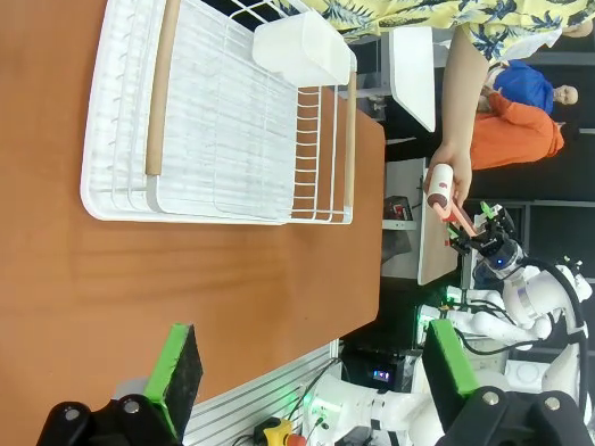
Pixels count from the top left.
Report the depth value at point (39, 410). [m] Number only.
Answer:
0.346
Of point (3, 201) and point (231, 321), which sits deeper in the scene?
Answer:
point (231, 321)
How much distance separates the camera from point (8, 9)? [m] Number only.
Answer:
0.296
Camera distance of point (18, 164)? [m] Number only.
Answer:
0.335
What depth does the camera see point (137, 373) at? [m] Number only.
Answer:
0.469
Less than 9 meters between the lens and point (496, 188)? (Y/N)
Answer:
Y.
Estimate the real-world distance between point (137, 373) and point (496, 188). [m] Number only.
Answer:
3.864
